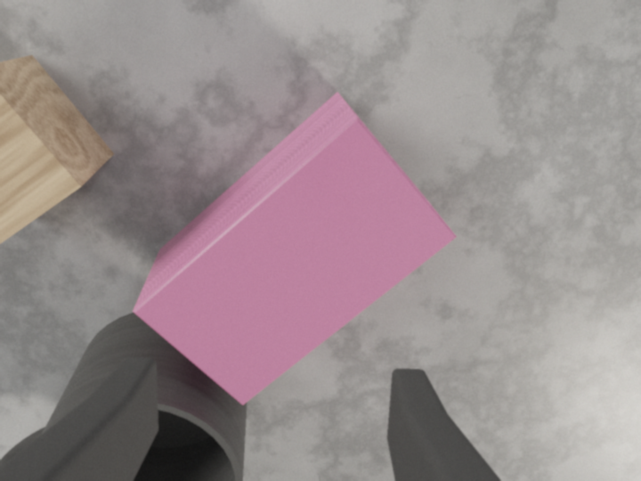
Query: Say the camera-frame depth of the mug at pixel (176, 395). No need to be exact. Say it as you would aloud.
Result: Twenty-five centimetres.
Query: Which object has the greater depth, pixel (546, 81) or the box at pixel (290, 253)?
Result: Pixel (546, 81).
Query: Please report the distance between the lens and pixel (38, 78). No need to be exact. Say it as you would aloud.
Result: Twenty-five centimetres.
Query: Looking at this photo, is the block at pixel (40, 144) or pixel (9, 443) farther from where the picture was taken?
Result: Pixel (9, 443).
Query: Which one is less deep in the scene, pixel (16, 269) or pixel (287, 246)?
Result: Pixel (287, 246).
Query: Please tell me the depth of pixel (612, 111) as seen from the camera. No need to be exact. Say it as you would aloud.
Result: Twenty-nine centimetres.
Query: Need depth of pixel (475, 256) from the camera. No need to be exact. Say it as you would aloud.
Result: Thirty-two centimetres.
